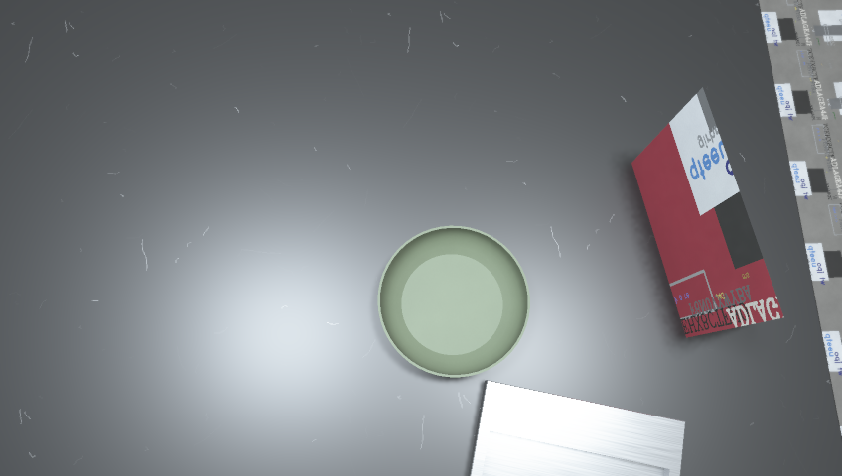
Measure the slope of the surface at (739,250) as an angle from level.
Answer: 90°
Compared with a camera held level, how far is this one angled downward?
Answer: 76°
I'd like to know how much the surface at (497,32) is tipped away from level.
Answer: 0°
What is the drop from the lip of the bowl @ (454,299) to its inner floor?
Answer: 18 mm
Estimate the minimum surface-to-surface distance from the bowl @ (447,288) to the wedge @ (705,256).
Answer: 94 mm
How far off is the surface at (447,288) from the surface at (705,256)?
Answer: 149 mm
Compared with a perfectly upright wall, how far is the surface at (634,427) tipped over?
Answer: 90°
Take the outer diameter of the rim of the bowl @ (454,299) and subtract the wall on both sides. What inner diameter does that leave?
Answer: 88 mm
